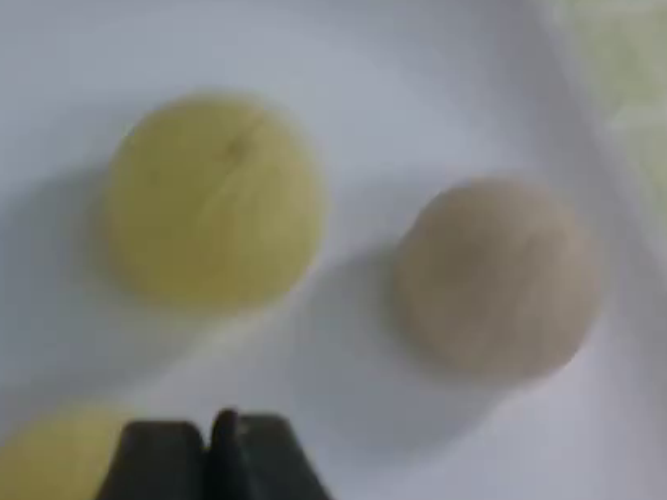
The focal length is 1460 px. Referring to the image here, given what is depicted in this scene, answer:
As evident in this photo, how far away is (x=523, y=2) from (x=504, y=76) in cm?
2.6

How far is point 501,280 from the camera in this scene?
36.4 centimetres

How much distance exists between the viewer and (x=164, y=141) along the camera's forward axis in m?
0.34

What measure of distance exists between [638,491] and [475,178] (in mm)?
90

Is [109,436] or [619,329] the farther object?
[619,329]

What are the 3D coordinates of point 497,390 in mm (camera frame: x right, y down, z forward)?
(42, 36, 392)

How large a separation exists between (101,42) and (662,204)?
0.585 feet

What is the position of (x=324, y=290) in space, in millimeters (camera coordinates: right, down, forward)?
(-2, 10, 384)

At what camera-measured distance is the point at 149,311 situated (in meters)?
0.36

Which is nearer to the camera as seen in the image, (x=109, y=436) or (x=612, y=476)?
(x=109, y=436)

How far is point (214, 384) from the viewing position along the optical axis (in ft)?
1.17

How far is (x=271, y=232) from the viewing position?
0.34 metres

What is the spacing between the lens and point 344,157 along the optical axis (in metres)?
0.41

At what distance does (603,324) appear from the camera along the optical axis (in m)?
0.42

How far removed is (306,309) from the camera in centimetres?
37.9

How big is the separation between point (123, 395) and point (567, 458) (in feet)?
0.39

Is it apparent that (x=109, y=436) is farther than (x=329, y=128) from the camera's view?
No

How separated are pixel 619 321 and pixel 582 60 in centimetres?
9.3

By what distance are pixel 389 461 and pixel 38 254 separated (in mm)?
100

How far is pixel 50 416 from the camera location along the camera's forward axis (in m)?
0.33

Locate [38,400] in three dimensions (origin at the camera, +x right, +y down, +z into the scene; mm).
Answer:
(-68, 35, 334)
